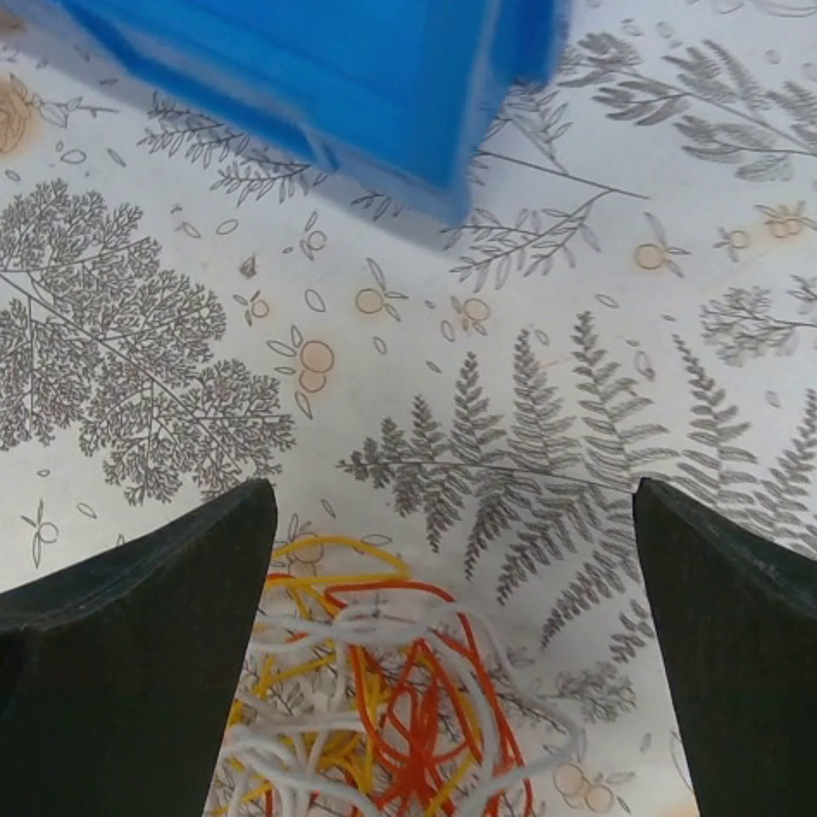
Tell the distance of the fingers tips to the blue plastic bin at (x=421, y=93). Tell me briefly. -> The distance from the fingertips to the blue plastic bin at (x=421, y=93) is 9.3 cm.
